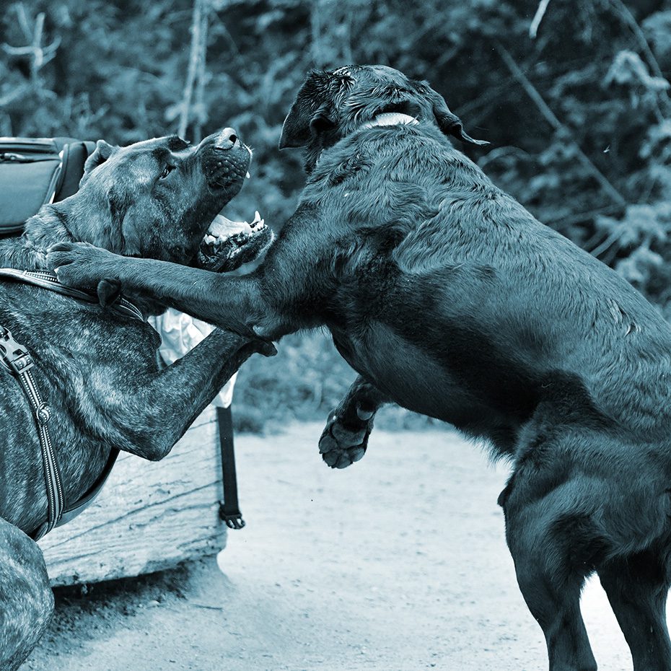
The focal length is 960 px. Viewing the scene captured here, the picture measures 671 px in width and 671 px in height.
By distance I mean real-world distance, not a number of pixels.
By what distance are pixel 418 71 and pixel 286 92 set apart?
127cm

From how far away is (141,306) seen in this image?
334cm

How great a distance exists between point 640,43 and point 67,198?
6303 millimetres

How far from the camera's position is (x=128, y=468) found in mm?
3793

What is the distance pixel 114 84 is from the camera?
912 cm

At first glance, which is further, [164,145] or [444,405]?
[164,145]

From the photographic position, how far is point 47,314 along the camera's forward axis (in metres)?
3.09

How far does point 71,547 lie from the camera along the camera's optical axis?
3.59m

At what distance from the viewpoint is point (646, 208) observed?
7992 millimetres

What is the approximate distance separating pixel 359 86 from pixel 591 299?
1.08m

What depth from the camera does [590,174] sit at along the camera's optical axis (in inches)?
343

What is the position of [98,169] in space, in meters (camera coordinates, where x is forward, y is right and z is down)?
(3.51, -0.87, -0.61)

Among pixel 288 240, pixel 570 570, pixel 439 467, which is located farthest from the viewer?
pixel 439 467

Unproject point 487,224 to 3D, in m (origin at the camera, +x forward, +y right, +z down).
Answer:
(2.67, 0.42, -0.31)

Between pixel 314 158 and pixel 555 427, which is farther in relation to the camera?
pixel 314 158

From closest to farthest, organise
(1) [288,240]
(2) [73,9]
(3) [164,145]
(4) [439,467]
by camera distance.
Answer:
1. (1) [288,240]
2. (3) [164,145]
3. (4) [439,467]
4. (2) [73,9]

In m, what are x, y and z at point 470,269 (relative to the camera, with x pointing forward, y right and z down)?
(2.60, 0.37, -0.18)

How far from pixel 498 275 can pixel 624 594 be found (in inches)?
37.8

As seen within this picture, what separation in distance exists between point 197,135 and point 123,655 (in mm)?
5796

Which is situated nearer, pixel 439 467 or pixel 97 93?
pixel 439 467

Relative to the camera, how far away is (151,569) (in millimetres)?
3900

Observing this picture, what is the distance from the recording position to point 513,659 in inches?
143

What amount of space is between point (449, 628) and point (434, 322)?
1795mm
